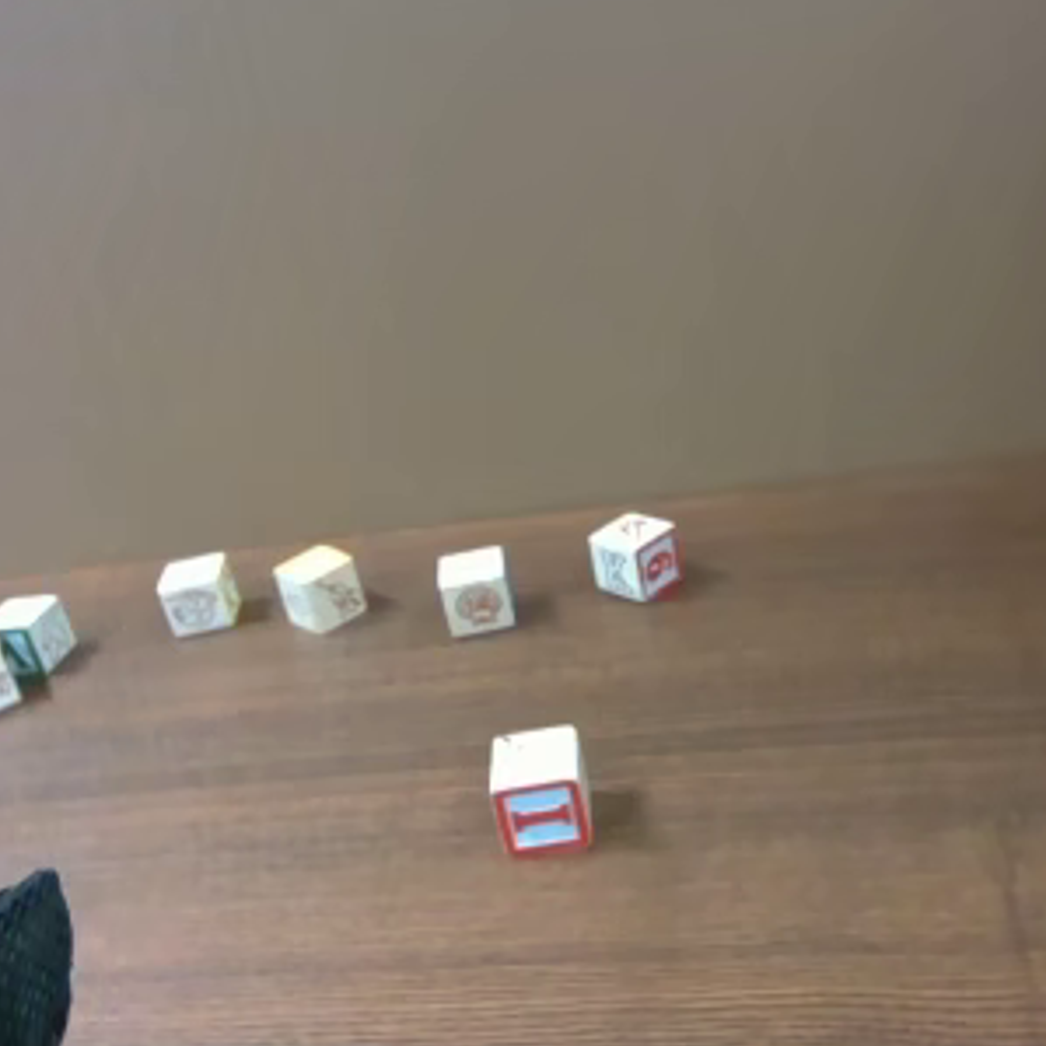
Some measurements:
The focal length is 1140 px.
the red-faced cube near (634, 547), width
A grasp on the red-faced cube near (634, 547) requires a jaw opening of about 0.039 meters.

